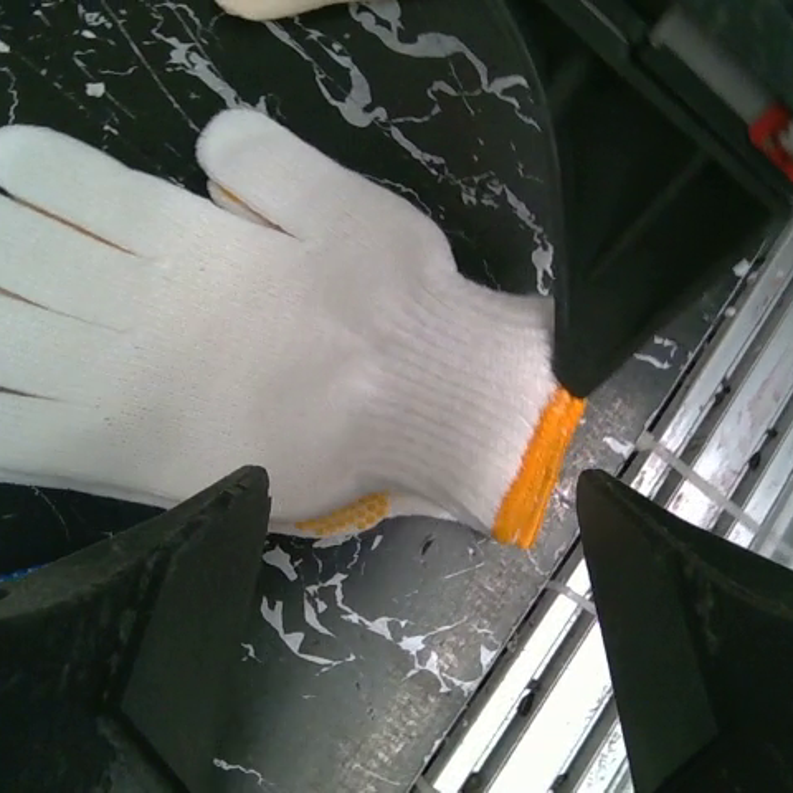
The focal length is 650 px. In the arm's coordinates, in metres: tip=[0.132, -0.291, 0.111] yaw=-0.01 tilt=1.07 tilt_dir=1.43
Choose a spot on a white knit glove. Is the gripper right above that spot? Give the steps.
White knit glove: pixel (167, 339)
Spot straight below the gripper: (377, 495)
Offset right in the picture ~ -0.073 m
Offset up in the picture ~ 0.055 m
Picture right, in the arm's axes = (cos(yaw), sin(yaw)) = (cos(-0.01), sin(-0.01)) = (1.000, -0.010)
Picture up, in the arm's axes = (-sin(yaw), cos(yaw)) = (0.010, 1.000)
Move = offset right * picture right + offset up * picture up = -0.073 * (1.000, -0.010) + 0.055 * (0.010, 1.000) = (-0.072, 0.056) m
Target = tip + move = (0.132, -0.291) + (-0.072, 0.056) = (0.060, -0.235) m
Length of the move = sqrt((-0.072)**2 + 0.056**2) = 0.091 m
Lined up (within 0.02 m)? 0.091 >= 0.02, so no
